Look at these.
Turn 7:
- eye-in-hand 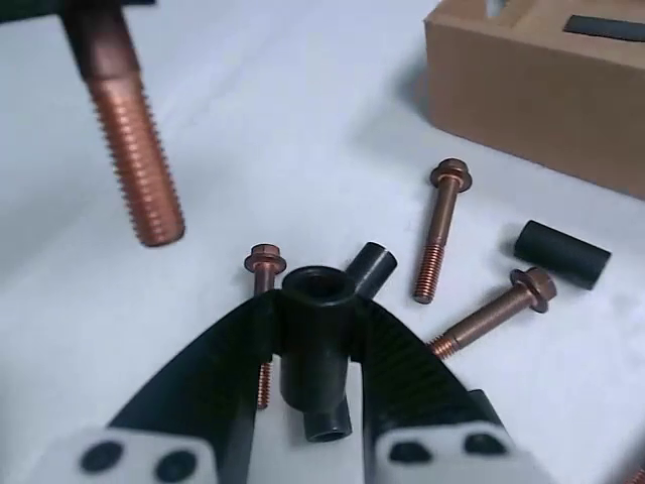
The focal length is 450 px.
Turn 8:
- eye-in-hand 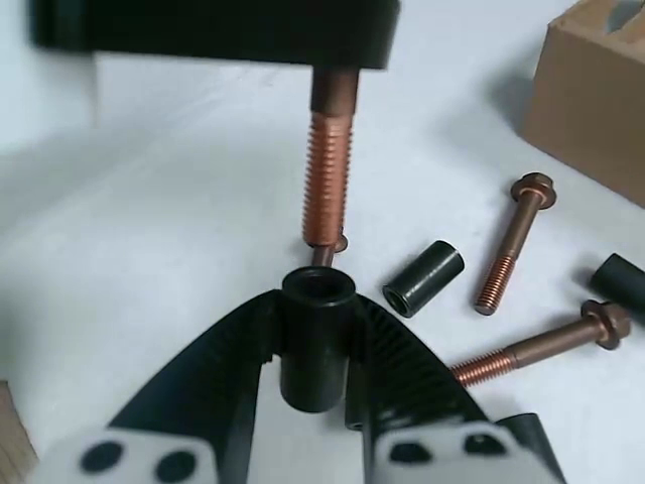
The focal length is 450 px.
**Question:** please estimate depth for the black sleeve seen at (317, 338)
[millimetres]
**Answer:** 113 millimeters

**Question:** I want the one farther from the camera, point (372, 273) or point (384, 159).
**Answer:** point (384, 159)

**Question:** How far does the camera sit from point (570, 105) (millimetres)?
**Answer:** 213 millimeters

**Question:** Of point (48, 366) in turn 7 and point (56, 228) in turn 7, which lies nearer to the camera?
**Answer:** point (48, 366) in turn 7

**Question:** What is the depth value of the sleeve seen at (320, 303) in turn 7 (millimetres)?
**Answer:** 111 millimeters

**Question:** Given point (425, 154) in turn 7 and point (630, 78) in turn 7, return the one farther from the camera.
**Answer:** point (425, 154) in turn 7

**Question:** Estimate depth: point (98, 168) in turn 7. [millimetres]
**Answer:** 298 millimeters

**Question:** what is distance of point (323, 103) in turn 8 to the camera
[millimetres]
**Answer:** 89 millimeters

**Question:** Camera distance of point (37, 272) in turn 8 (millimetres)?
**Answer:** 225 millimeters

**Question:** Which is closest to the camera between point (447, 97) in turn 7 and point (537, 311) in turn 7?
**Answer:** point (537, 311) in turn 7

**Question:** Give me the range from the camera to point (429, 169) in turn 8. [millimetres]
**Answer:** 243 millimeters

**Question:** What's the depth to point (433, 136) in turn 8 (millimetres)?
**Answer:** 256 millimeters

